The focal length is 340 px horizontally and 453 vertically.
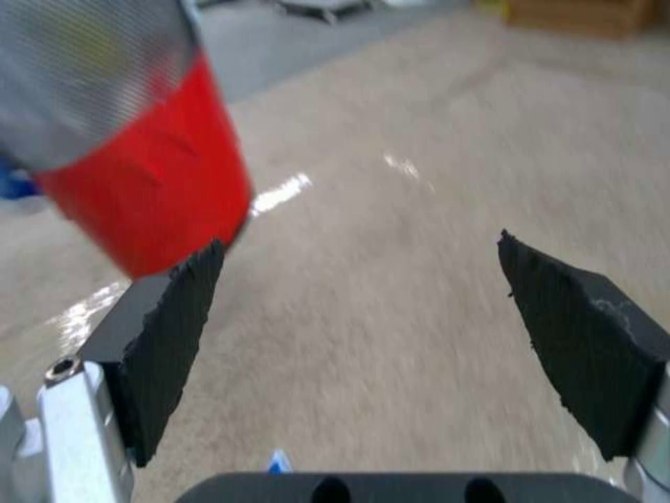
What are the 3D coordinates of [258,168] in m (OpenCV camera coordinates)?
(-0.172, -0.139, 0.762)

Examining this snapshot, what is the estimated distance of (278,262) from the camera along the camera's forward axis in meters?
0.559

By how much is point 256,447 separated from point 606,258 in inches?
19.57

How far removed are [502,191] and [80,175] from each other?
0.593 m

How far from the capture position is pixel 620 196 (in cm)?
54.0

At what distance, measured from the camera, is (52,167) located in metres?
0.276

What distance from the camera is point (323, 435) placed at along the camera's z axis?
370 mm

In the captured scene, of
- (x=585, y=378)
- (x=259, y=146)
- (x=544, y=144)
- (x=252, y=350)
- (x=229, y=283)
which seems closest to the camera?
(x=585, y=378)

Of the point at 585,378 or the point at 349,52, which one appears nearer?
the point at 585,378

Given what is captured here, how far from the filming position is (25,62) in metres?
0.242

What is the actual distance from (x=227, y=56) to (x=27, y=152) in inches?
50.26

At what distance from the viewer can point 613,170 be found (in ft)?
1.910

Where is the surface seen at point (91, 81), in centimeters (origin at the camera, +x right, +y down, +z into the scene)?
(-19.2, -10.0, 26.6)

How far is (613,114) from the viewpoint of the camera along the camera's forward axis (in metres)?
0.695

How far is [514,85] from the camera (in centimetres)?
84.5

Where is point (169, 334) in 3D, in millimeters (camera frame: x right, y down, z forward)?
(-43, 16, 88)

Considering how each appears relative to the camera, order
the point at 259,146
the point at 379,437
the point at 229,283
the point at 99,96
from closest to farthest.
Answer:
1. the point at 99,96
2. the point at 379,437
3. the point at 229,283
4. the point at 259,146

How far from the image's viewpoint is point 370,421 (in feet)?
1.219

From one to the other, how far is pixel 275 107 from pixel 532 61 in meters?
0.716

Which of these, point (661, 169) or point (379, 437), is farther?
point (661, 169)

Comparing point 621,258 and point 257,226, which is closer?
point 621,258

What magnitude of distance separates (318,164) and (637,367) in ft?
2.281

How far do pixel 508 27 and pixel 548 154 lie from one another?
2.137 feet
